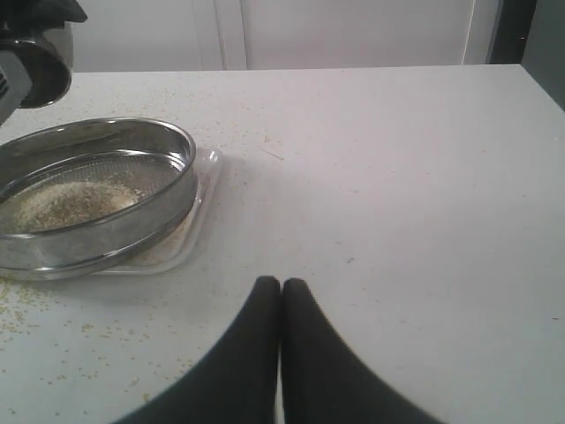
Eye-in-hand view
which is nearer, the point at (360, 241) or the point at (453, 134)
The point at (360, 241).
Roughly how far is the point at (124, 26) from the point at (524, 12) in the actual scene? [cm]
88.9 cm.
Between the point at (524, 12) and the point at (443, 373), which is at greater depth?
The point at (524, 12).
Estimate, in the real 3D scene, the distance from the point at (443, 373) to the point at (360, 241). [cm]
12.7 cm.
